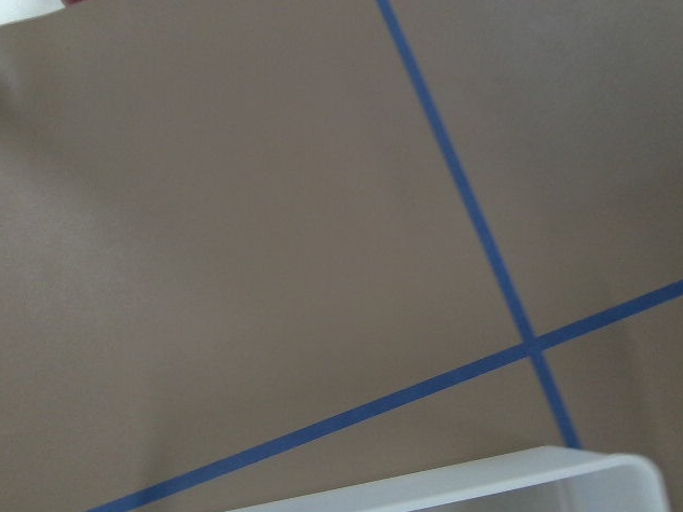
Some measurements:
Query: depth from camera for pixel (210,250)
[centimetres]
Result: 37.6 cm
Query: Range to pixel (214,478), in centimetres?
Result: 34.1 cm
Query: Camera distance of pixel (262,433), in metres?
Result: 0.345 m
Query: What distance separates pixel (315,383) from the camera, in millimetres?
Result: 351 mm
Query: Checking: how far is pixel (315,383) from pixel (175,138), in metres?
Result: 0.219 m
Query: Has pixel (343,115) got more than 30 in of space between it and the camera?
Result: no
